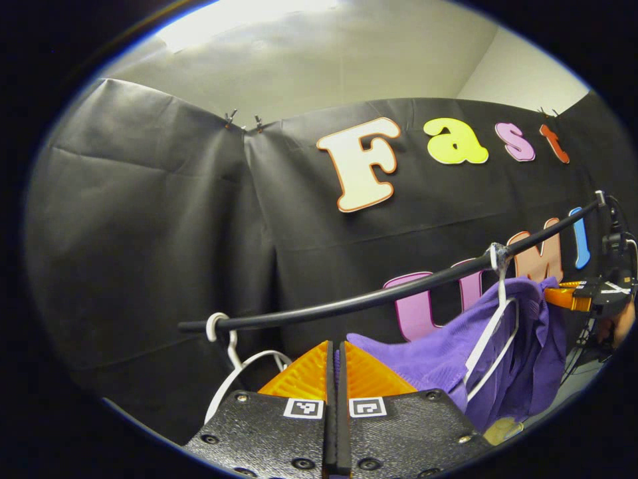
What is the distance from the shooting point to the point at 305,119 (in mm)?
675

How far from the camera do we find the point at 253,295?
47.5 cm

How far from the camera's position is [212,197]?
18.42 inches

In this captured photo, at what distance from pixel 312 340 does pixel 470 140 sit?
886mm

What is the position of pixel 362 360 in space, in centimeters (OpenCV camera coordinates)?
(2.4, 8.1, 10.5)

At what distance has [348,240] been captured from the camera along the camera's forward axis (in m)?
0.58

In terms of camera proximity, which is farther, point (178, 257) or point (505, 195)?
point (505, 195)

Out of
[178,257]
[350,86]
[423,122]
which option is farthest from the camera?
[350,86]

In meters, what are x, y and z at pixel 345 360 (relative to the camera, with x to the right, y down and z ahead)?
(0.014, 0.080, 0.104)

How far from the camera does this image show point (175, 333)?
0.866 ft

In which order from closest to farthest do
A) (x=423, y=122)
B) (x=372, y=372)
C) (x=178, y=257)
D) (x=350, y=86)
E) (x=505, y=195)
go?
(x=372, y=372) < (x=178, y=257) < (x=505, y=195) < (x=423, y=122) < (x=350, y=86)

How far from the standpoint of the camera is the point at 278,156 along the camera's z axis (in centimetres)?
66.9

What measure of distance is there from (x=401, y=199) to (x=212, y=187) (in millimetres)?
507

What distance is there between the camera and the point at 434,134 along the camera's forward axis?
1.792 feet

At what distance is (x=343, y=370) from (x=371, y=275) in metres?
0.48

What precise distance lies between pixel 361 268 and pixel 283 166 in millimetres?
440

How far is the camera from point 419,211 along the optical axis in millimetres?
539

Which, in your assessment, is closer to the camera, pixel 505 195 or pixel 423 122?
pixel 505 195

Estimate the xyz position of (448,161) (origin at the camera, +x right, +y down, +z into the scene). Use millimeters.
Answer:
(396, -279, 527)

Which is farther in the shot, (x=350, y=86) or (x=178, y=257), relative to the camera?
(x=350, y=86)

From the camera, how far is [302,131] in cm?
66.6

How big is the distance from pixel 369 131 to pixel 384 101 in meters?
0.23

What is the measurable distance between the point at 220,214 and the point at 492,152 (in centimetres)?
87.7
